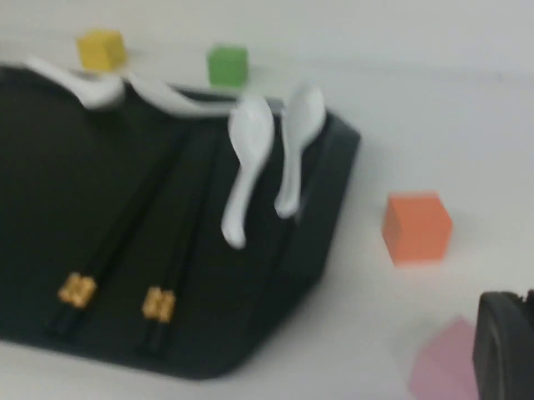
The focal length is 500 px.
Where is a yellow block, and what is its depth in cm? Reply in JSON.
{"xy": [99, 45], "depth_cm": 52.7}
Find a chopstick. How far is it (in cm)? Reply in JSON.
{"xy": [77, 290], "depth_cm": 30.2}
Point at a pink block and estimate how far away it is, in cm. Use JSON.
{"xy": [443, 370], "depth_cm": 23.6}
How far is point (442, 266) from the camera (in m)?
0.34
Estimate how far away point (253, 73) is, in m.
0.58
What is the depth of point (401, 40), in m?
0.58
